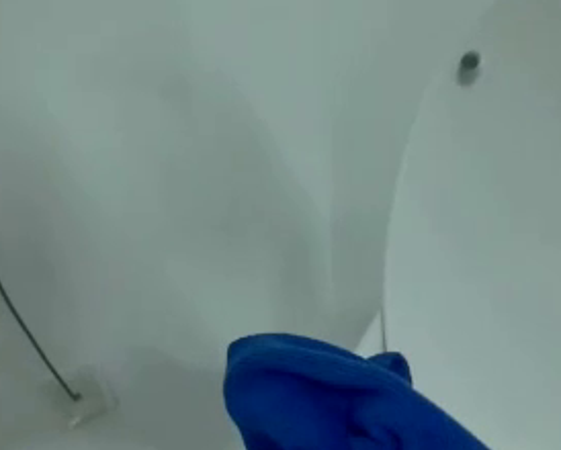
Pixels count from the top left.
How far do you reckon the surface at <187, 414> is from the surface at <62, 170> (inches)? Tell me briefly.
roughly 19.3 in
Estimate the true distance between the surface at <121, 148> and the surface at <400, 236>. I need it in inches. Tell me briefly.
roughly 17.5 in
Estimate the camera's range to the surface at <394, 430>. I need it in inches. Tell me briefly.
The camera is 3.0 in from the surface at <394, 430>.
